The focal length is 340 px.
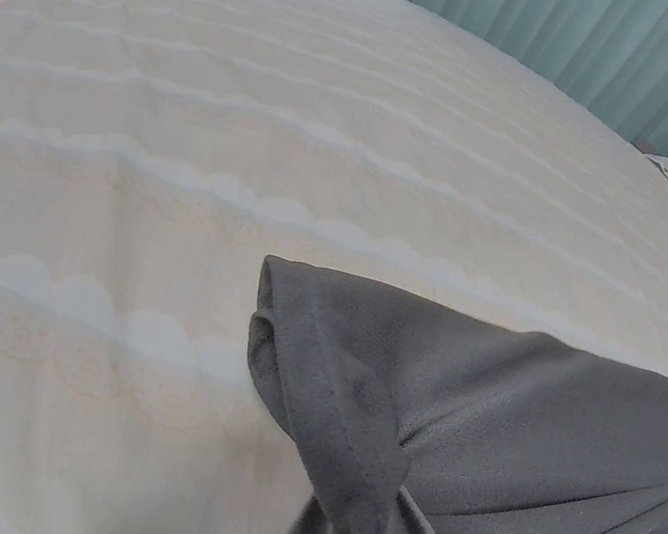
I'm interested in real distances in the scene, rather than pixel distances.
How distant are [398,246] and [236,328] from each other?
9.1cm

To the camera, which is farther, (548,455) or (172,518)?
(548,455)

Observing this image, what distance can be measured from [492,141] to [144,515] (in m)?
0.374

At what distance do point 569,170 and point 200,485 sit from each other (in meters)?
0.475

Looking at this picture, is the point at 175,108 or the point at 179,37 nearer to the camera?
the point at 175,108

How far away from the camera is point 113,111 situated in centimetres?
16.9

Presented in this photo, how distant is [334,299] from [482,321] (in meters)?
0.079

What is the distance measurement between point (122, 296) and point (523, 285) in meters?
0.204

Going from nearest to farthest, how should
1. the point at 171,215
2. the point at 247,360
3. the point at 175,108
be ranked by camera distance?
the point at 247,360, the point at 171,215, the point at 175,108

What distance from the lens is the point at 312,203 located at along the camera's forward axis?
167 mm

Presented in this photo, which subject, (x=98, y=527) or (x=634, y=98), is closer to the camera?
(x=98, y=527)

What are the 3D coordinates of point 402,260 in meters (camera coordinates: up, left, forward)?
(0.004, -0.033, 0.164)

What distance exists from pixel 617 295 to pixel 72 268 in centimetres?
35.4

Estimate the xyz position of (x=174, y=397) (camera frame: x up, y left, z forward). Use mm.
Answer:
(-40, 51, 95)

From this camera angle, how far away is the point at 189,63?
0.226 metres

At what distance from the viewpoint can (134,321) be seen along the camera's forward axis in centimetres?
10.5

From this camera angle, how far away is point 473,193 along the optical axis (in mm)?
229

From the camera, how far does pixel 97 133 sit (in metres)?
0.154

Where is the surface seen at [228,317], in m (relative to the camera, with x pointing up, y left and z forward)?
(-0.018, 0.038, 0.118)

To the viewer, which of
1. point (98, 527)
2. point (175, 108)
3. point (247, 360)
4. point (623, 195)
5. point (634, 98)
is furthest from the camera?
point (634, 98)

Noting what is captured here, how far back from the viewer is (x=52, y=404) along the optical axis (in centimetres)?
8.0

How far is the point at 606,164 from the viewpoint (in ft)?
1.698

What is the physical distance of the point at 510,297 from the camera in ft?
0.573
